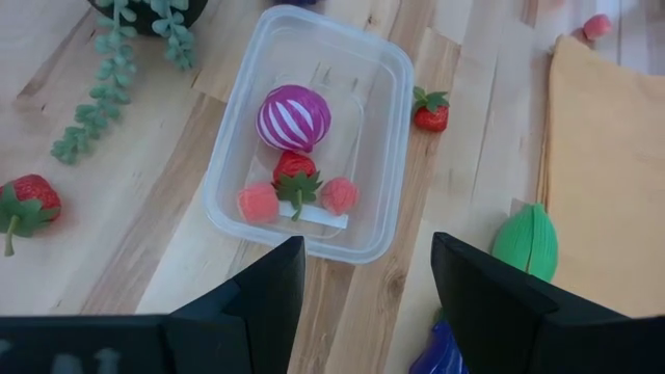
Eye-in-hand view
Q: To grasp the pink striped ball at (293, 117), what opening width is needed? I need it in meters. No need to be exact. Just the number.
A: 0.05
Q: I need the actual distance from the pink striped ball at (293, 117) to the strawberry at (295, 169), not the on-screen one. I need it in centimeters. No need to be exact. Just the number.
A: 4
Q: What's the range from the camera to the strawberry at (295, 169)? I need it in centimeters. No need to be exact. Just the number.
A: 23
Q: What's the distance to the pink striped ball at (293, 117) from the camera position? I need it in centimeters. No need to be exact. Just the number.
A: 22
